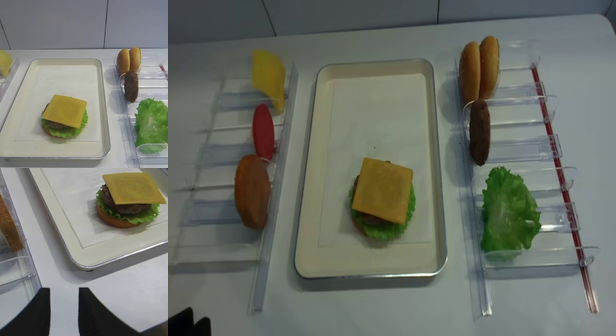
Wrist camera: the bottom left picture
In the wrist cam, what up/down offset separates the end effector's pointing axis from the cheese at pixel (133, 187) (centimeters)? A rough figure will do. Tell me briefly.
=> Around 5 cm up, I think.
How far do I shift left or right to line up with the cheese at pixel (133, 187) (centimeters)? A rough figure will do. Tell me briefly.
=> Approximately 12 cm right.
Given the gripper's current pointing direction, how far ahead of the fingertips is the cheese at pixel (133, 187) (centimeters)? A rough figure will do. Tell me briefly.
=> 26 cm along the approach axis.
